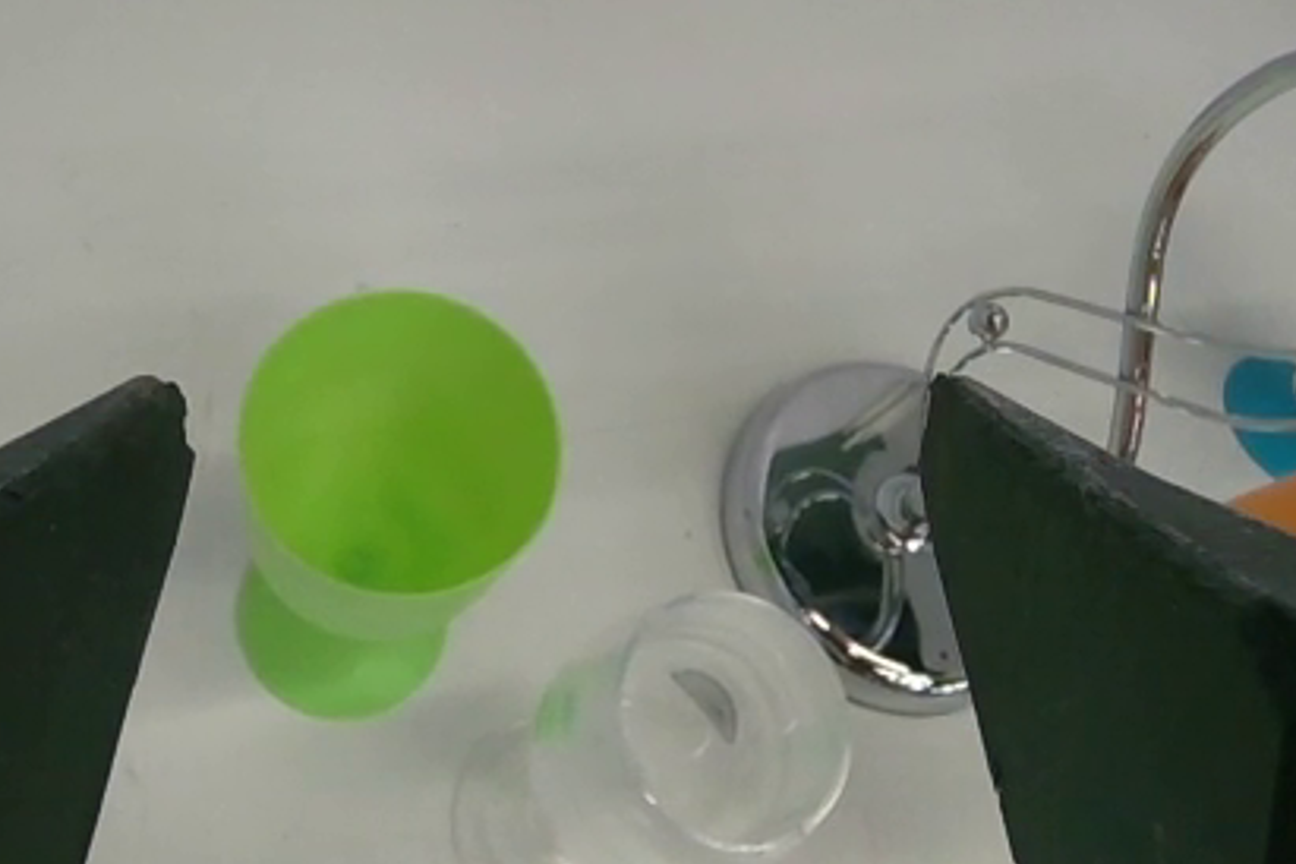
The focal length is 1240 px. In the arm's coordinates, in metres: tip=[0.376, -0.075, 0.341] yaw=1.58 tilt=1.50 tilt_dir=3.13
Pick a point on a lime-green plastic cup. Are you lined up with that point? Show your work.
Lime-green plastic cup: pixel (398, 424)
Spot straight below the gripper: (322, 855)
Gap right in the image ≈ 0.000 m
Gap up in the image ≈ 0.098 m
Image right, in the arm's axes = (cos(yaw), sin(yaw)) = (cos(1.58), sin(1.58)) = (-0.009, 1.000)
Image up, in the arm's axes = (-sin(yaw), cos(yaw)) = (-1.000, -0.009)
Move = gap right × image right + gap up × image up = 0.000 × (-0.009, 1.000) + 0.098 × (-1.000, -0.009) = (-0.098, -0.001) m
Target = tip + move = (0.376, -0.075) + (-0.098, -0.001) = (0.278, -0.076) m
Length of the move = √((-0.098)² + (-0.001)²) = 0.098 m
Lined up (within 0.02 m)? 0.098 ≥ 0.02, so no
